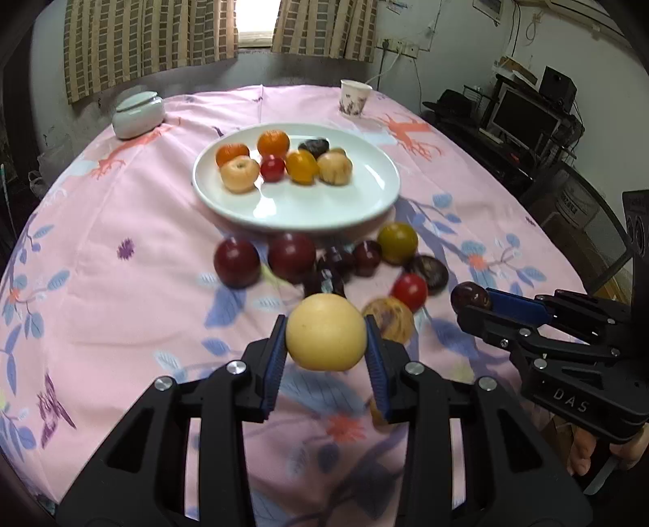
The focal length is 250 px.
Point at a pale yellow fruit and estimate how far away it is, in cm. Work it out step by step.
Position in the image: (326, 332)
Opposite edges: (285, 332), (366, 332)
Size in the image = 366 − 285 = 81 px
Physical size ≈ 3.5 cm
Depth = focal length × physical size ÷ size in the image = 250 × 3.5 ÷ 81 = 10.8 cm
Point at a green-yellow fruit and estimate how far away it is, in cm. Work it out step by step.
Position in the image: (397, 243)
Opposite edges: (396, 266), (398, 221)
Size in the image = √((398 − 396)² + (266 − 221)²) = 45 px
Physical size ≈ 4.2 cm
Depth = focal length × physical size ÷ size in the image = 250 × 4.2 ÷ 45 = 23.3 cm
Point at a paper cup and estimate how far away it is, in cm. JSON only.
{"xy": [354, 97], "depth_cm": 46.6}
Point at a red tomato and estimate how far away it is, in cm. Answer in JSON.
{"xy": [409, 291], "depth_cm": 19.1}
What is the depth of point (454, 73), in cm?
104.3
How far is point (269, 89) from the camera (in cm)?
60.3
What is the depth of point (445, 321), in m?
0.20
